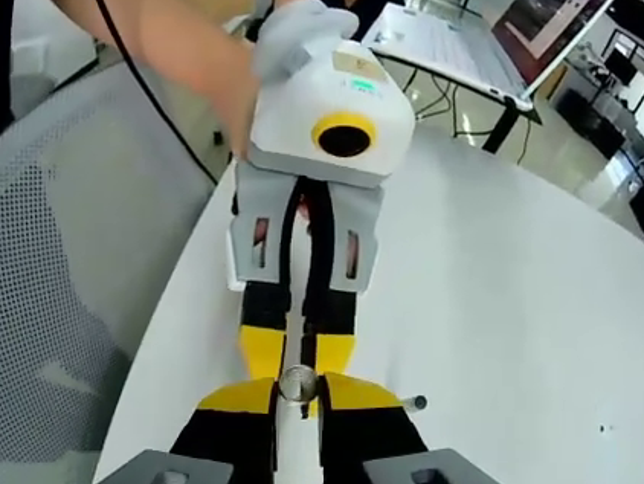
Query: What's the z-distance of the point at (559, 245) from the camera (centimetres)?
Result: Roughly 45.3 centimetres from the viewpoint.
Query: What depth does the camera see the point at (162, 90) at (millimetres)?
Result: I'd say 252 millimetres.
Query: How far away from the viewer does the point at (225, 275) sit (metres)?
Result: Looks like 0.288 metres.
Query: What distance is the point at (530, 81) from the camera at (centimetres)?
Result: It's roughly 35.1 centimetres from the lens.
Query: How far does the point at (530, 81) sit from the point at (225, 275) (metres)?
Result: Straight line: 0.474 metres.
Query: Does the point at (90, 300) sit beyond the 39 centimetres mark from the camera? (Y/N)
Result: N
